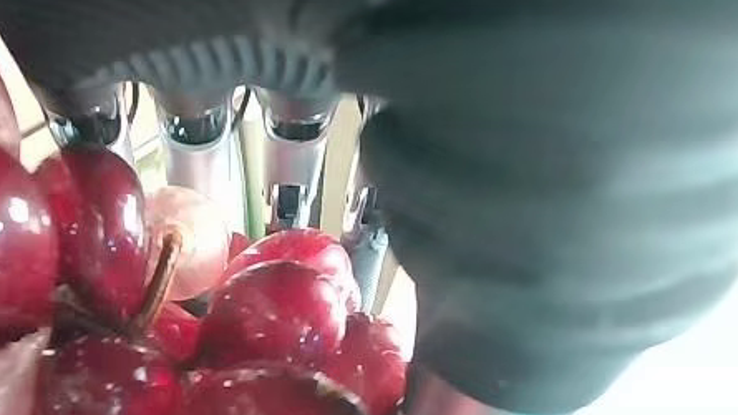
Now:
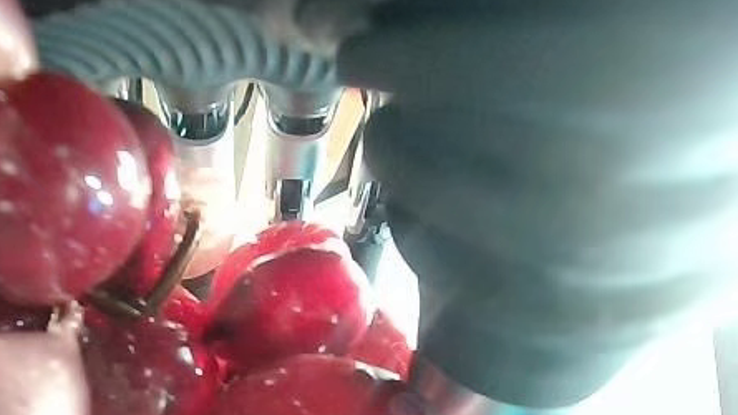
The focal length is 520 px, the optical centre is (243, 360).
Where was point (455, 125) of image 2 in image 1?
on the gripper
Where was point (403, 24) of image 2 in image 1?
on the gripper
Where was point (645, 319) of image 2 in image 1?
on the gripper
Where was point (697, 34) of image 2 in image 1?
on the gripper
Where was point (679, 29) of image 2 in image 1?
on the gripper
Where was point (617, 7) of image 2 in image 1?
on the gripper
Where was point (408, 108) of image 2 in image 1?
on the gripper
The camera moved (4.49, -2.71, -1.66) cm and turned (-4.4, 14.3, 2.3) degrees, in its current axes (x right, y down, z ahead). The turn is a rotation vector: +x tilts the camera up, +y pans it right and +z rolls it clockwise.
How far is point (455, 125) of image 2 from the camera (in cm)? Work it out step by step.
Same point in image 1: it moves with the camera, so can't triangulate
Depth by eye ≈ 4.8 cm
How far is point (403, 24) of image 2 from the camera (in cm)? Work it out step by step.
Same point in image 1: it moves with the camera, so can't triangulate
Depth by eye ≈ 4.5 cm
